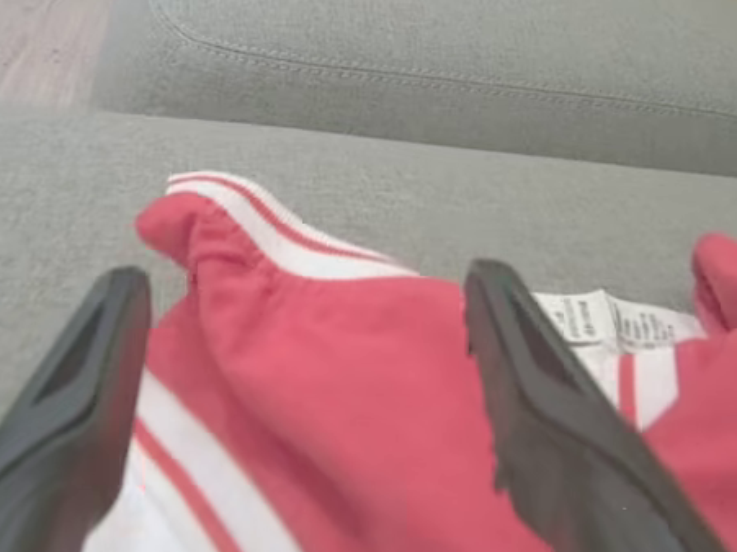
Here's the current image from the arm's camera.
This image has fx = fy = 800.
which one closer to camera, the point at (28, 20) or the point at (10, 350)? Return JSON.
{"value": "point at (10, 350)"}
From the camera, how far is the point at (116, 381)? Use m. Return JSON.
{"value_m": 0.085}
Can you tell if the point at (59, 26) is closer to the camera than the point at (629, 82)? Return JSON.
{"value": false}
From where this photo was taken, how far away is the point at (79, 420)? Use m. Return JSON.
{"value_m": 0.078}
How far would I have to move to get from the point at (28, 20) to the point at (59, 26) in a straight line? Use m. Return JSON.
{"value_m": 0.048}
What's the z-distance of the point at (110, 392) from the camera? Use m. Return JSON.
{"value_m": 0.083}
